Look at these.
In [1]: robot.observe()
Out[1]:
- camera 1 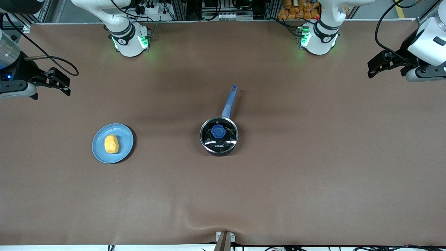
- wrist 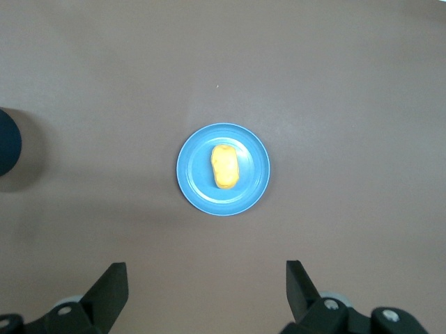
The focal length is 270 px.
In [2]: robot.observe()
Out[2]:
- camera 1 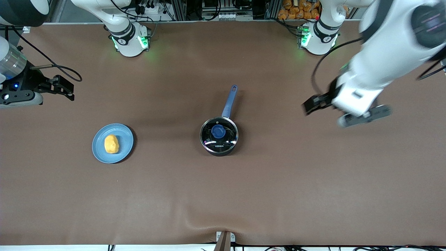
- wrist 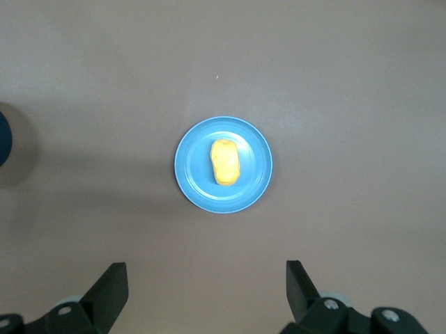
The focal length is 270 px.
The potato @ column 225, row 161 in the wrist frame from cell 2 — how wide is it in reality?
Roughly 2.1 inches
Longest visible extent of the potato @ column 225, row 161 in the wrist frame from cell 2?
Roughly 3.6 inches
